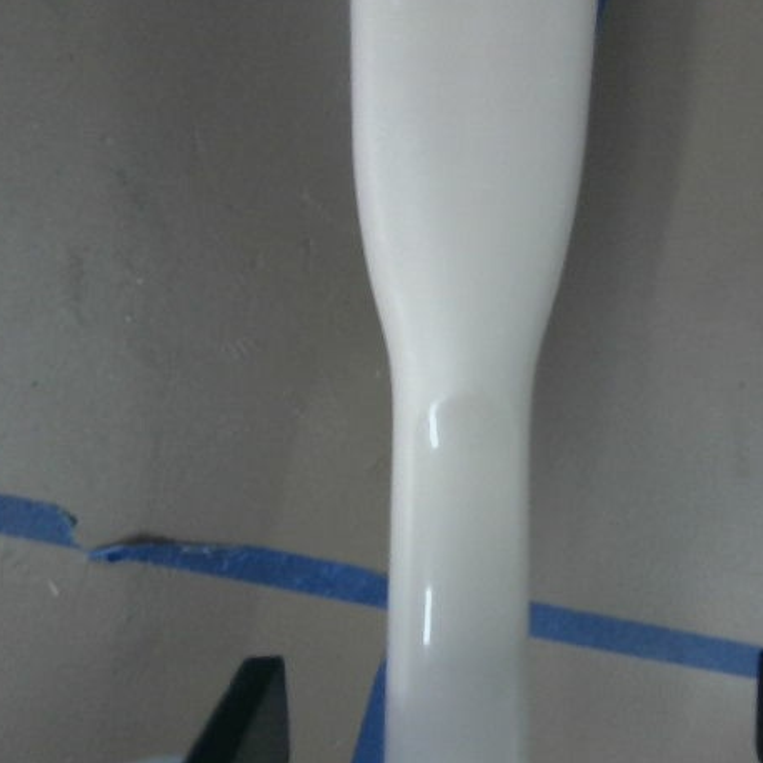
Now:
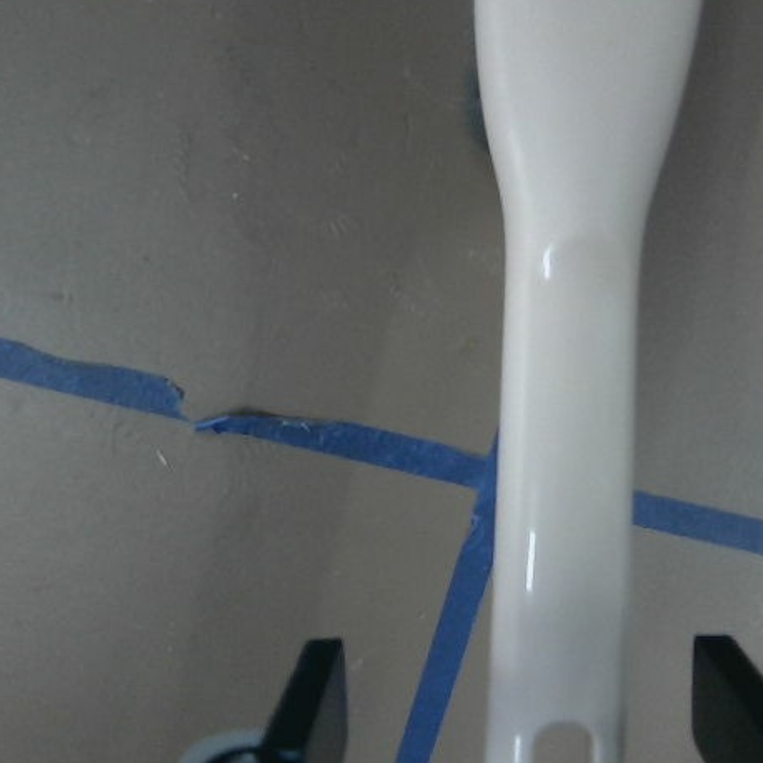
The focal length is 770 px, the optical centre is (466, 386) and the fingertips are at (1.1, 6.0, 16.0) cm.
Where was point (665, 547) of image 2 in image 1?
[587, 661]
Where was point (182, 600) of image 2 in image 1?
[78, 735]
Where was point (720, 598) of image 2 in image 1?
[646, 711]
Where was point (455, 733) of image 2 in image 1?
out of view
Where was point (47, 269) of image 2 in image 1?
out of view
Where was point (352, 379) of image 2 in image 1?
[256, 502]
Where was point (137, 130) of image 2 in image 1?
[23, 255]
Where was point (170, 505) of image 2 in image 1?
[64, 637]
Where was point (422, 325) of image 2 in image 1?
[329, 447]
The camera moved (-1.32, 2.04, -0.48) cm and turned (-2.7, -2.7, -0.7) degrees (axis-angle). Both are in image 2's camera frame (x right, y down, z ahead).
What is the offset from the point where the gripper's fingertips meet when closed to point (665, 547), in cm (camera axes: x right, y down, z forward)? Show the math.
In image 1: (587, 661)
Lens distortion: small
Without the rotation = (587, 661) rotated by (2.7, 2.7, 0.7) degrees = (619, 624)
Disparity in y = 624 - 547 = 77 px
Pixels from centre = 624 - 386 = 238 px
Depth = (focal length · move down - pixels from centre · move ahead) / disparity = (770 · 2.04 - 238 · (-0.48)) / 77 = (1570.8 - (-114.24)) / 77 = 1685.04 / 77 = 21.9 cm
Right of the camera = (x - centre x) · depth / focal length = (665 - 466) · 21.9 / 770 = 5.7 cm
Down from the camera = (y - centre y) · depth / focal length = (547 - 386) · 21.9 / 770 = 4.6 cm
Offset = (right, down, depth) - fingertips = (5.7, 4.6, 21.9) - (1.1, 6.0, 16.0) = (4.6, -1.4, 5.9) cm
Between the fingers? no
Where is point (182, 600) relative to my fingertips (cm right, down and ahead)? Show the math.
In image 1: (78, 735)
Lens distortion: small
Without the rotation = (78, 735) rotated by (2.7, 2.7, 0.7) degrees = (126, 681)
Disparity in y = 681 - 600 = 81 px
Pixels from centre = 681 - 386 = 295 px
Depth = (focal length · move down - pixels from centre · move ahead) / disparity = (770 · 2.04 - 295 · (-0.48)) / 81 = (1570.8 - (-141.6)) / 81 = 1712.4 / 81 = 21.1 cm
Right of the camera = (x - centre x) · depth / focal length = (182 - 466) · 21.1 / 770 = -7.8 cm
Down from the camera = (y - centre y) · depth / focal length = (600 - 386) · 21.1 / 770 = 5.9 cm
Offset = (right, down, depth) - fingertips = (-7.8, 5.9, 21.1) - (1.1, 6.0, 16.0) = (-8.9, -0.1, 5.1) cm
Between the fingers? no
